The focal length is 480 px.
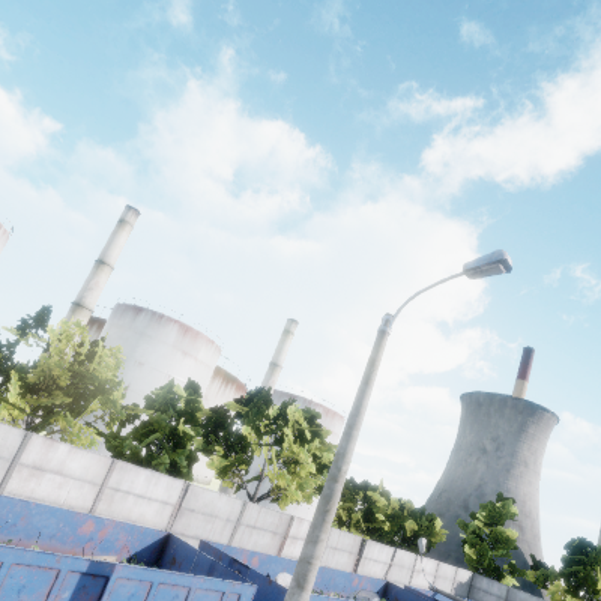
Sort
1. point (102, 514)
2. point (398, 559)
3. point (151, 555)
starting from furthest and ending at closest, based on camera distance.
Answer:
point (398, 559) > point (102, 514) > point (151, 555)

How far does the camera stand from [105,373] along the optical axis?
1834 cm

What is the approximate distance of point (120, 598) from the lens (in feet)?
29.3

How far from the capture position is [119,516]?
52.3 feet

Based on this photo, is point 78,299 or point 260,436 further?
point 78,299

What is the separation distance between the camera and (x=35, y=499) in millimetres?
14246

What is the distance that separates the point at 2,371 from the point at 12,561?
43.1 ft

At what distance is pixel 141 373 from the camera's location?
48843 mm

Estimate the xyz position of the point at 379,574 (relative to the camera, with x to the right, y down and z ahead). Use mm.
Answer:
(4532, 15791, 25547)

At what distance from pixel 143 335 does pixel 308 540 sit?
44564 millimetres

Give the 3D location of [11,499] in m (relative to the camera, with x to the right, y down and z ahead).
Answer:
(-7.13, 4.99, 11.48)

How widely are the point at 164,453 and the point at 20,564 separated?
16077 millimetres

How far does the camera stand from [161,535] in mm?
14061

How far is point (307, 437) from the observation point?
25.0m

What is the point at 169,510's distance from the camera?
56.4 ft

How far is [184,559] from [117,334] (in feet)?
134

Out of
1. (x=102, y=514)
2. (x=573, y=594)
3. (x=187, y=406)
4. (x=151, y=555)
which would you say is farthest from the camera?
(x=573, y=594)

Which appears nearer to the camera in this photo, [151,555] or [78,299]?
[151,555]

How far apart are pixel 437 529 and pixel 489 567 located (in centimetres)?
518

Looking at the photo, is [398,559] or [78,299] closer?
[398,559]

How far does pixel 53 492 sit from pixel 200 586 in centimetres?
715

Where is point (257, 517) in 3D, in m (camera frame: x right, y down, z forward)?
(-1.84, 9.53, 19.83)

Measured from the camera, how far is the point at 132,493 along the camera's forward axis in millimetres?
16322
